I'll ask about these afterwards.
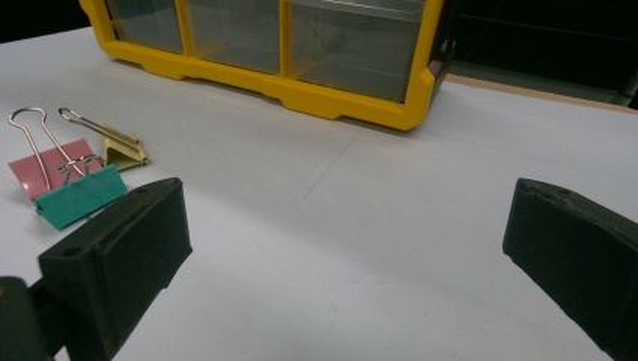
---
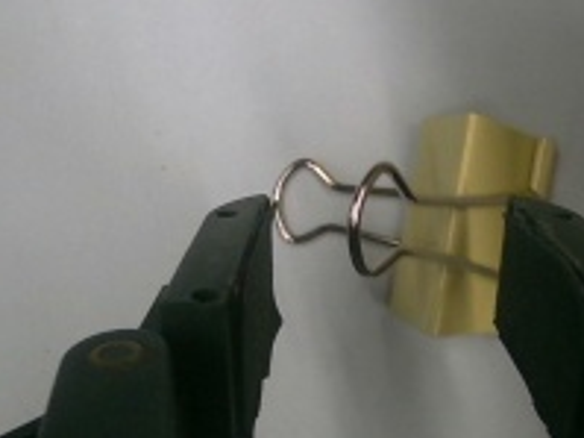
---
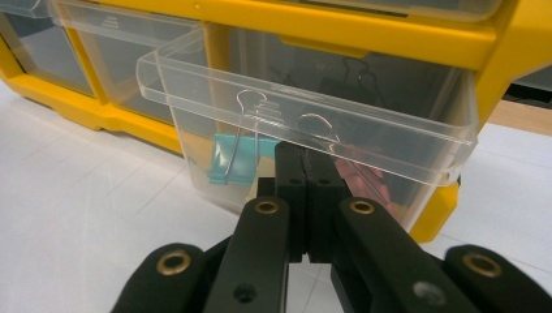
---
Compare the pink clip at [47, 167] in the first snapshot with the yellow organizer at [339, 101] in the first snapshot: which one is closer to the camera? the pink clip
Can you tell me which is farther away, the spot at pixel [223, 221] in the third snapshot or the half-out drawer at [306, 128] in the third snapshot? the spot at pixel [223, 221] in the third snapshot
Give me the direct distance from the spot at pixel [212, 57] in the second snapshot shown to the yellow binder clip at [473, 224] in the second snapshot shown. 66 millimetres
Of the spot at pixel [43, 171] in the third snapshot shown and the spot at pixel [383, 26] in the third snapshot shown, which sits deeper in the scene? the spot at pixel [43, 171] in the third snapshot shown
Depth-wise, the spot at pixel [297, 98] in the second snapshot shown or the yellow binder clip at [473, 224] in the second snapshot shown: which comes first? the yellow binder clip at [473, 224] in the second snapshot shown
